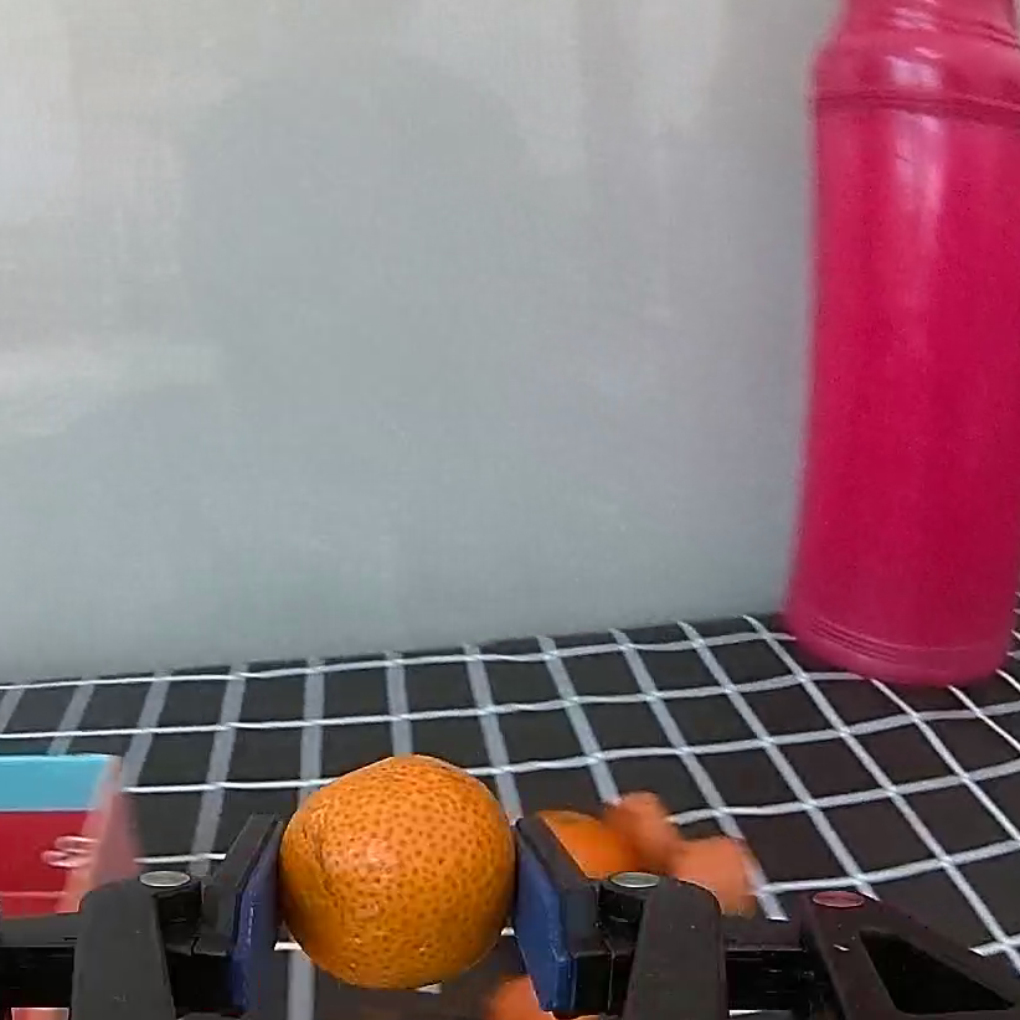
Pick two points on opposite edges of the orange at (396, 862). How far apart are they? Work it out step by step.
True size ≈ 3.3 cm
Edge pixels: (396, 757), (396, 988)
Apparent size = 988 − 757 = 231 px
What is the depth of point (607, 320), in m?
0.46
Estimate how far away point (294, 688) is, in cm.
45.2
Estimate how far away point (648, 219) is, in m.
0.44
